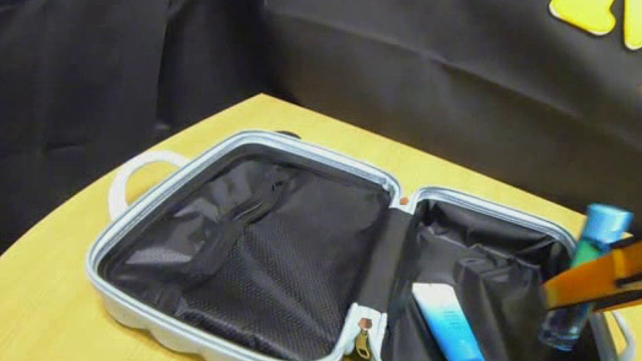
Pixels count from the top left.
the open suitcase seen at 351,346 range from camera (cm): 25
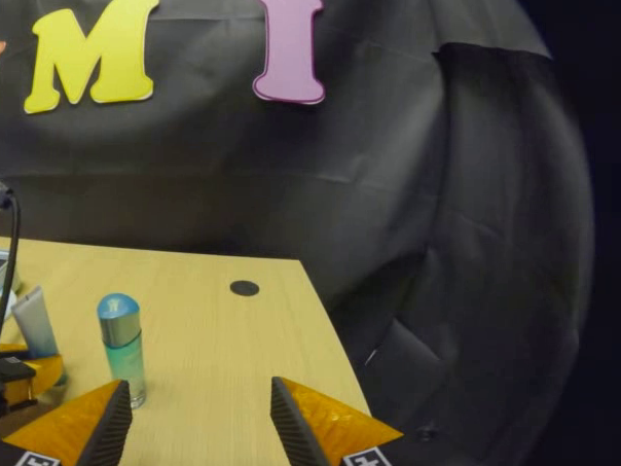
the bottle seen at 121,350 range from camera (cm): 23
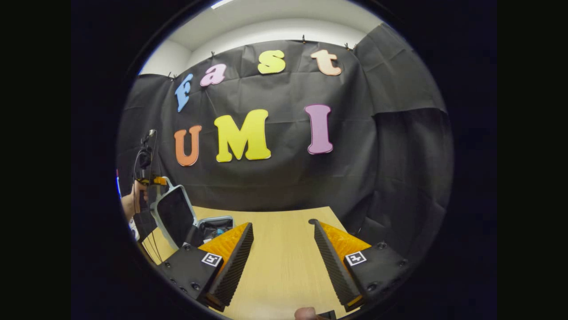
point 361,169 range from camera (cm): 85
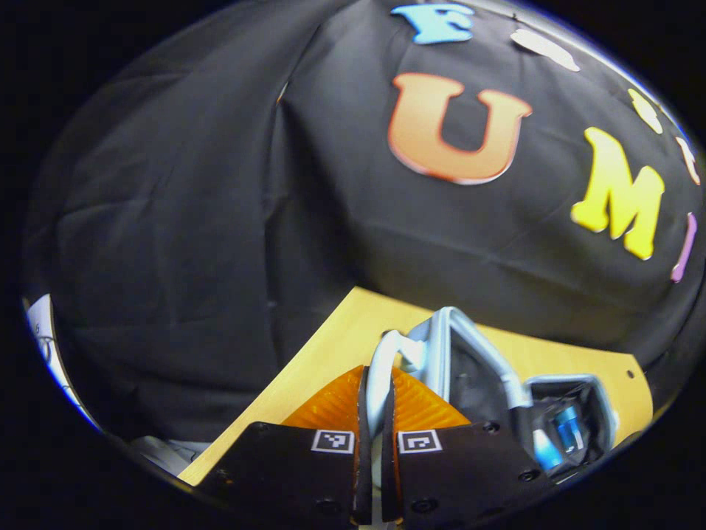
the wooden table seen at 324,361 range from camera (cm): 33
